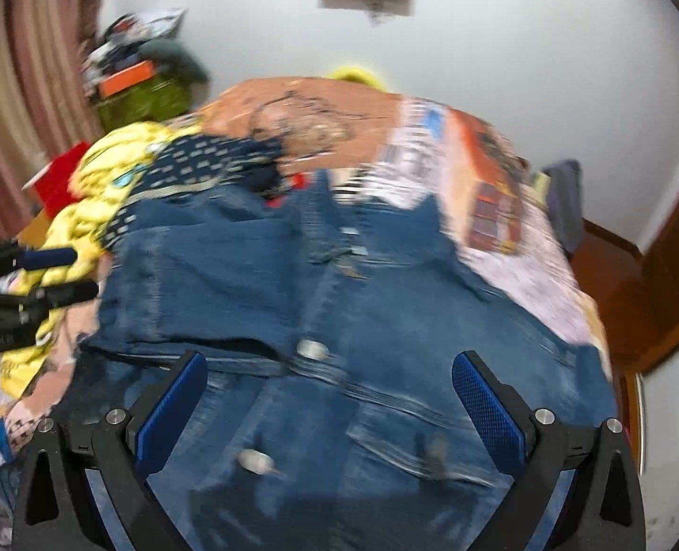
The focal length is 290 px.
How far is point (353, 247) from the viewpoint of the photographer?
31.4 centimetres

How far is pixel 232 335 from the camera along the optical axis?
0.223 meters

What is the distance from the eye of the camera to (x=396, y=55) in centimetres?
105.0

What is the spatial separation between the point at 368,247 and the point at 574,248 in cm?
141.5

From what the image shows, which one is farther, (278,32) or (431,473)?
(278,32)

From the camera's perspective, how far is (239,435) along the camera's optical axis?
0.169 metres

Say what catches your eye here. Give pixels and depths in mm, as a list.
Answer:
- bed (516,263): 350 mm

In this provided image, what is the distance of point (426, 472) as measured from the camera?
165 mm

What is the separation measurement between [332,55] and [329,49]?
3.4cm

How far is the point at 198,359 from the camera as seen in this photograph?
97 millimetres

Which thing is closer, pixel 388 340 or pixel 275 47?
pixel 388 340

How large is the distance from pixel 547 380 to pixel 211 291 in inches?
12.64

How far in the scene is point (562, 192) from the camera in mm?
1070

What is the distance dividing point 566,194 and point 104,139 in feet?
5.786

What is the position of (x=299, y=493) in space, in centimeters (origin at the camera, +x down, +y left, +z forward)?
(13.6, 2.3, 14.3)

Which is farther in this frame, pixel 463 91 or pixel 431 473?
pixel 463 91

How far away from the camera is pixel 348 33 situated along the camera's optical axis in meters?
1.013

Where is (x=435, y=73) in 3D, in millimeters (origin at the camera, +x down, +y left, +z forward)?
(-934, -457, 1065)
